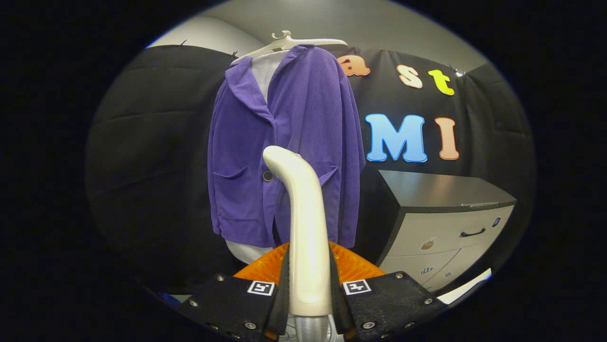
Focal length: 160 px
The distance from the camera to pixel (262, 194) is 290 millimeters.
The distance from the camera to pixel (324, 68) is 255 millimeters.
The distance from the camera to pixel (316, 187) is 150 millimeters.
